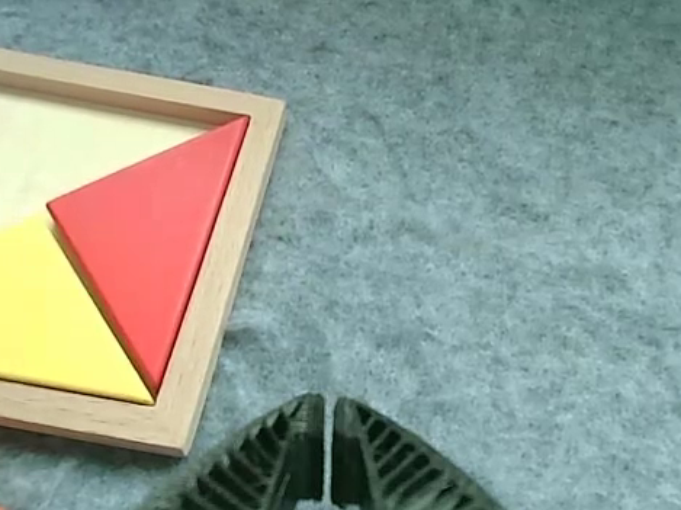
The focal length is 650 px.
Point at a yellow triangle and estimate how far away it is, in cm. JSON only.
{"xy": [2, 310], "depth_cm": 17.4}
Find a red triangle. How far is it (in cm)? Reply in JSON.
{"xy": [137, 227], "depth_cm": 19.0}
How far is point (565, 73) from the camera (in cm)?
25.3
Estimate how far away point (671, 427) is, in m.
0.18
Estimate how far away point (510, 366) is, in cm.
19.0
